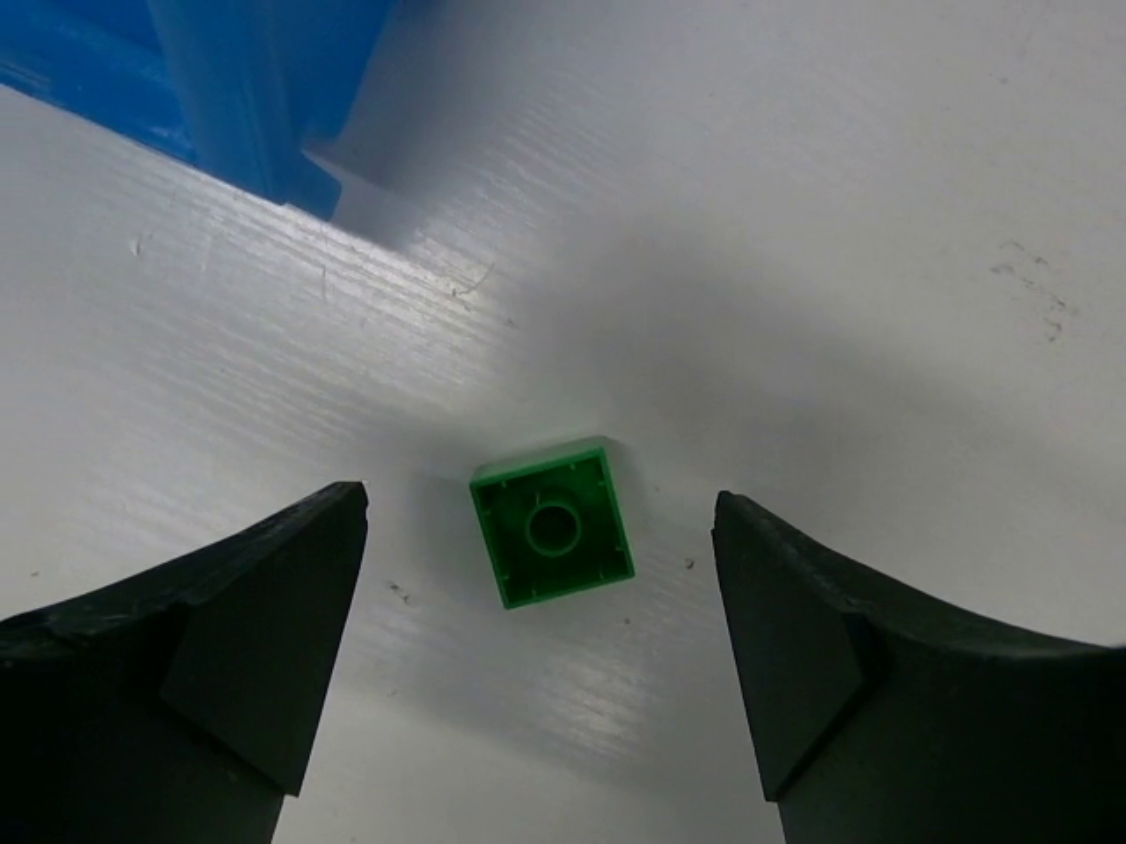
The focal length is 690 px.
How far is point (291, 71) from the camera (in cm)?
11.7
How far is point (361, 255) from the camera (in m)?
0.171
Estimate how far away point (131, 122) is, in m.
0.116
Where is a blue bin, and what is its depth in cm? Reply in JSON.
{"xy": [224, 87], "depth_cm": 10.2}
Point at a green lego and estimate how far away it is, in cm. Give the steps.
Position in the image: (549, 517)
Endpoints: (534, 454), (570, 592)
Size in pixels = √((570 − 534)² + (592 − 454)²) = 143 px
True size ≈ 3.4 cm
Depth = focal length × true size ÷ size in pixels = 690 × 3.4 ÷ 143 = 16.4 cm
